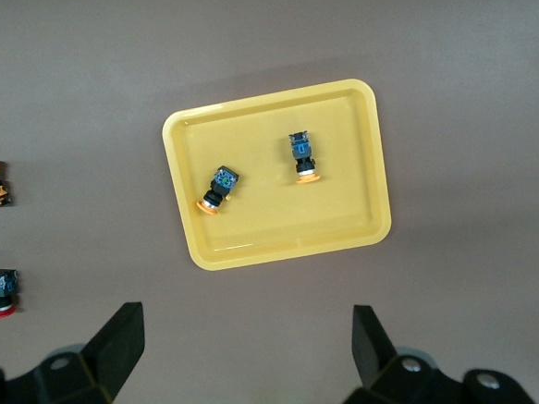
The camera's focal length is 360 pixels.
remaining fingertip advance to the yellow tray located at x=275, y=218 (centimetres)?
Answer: about 43.8 cm
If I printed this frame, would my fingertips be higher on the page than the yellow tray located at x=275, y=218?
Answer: no
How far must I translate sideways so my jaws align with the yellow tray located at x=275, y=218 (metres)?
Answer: 0.013 m to the right
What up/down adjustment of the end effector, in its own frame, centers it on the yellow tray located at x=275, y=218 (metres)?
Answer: 0.050 m down
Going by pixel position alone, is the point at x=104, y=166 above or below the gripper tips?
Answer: above
